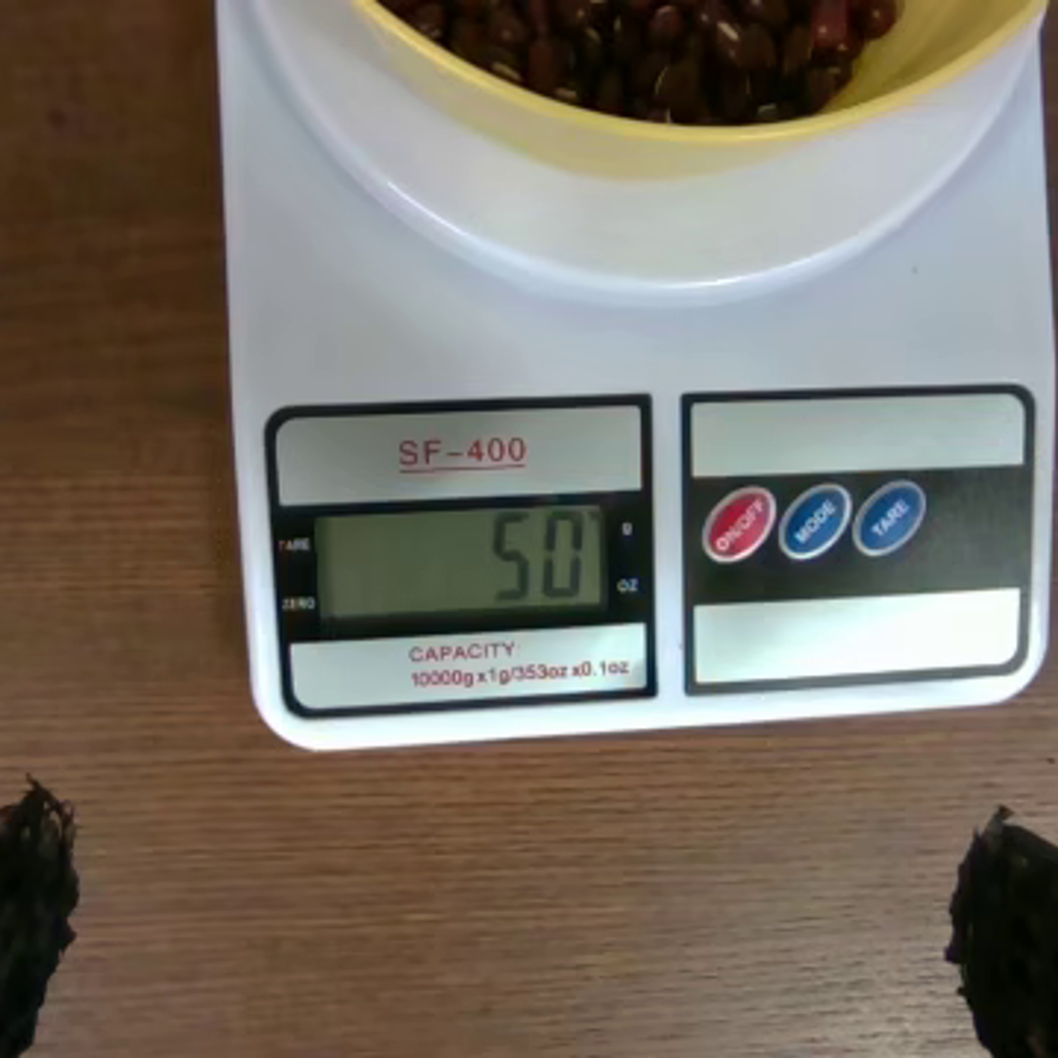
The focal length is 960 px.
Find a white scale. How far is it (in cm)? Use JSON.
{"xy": [642, 415], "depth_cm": 17.2}
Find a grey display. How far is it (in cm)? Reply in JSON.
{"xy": [442, 559], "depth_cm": 17.2}
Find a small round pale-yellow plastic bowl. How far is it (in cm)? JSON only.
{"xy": [545, 119], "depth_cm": 11.1}
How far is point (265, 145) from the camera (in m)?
0.17
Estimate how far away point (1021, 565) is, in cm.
18.3
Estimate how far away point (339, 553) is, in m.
0.17
